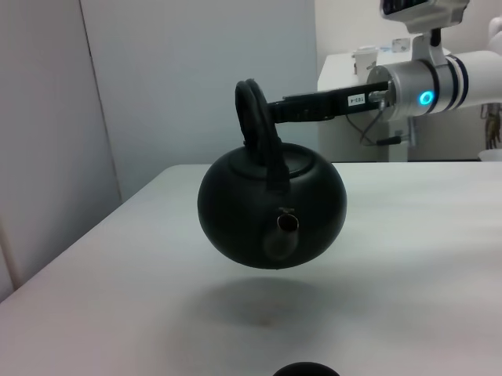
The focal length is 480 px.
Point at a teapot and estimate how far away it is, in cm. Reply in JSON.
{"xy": [272, 199], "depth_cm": 36.0}
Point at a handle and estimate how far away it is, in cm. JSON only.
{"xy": [260, 117], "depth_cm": 35.7}
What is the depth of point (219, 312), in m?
0.44
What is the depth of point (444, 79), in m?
0.44
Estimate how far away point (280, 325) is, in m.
0.42
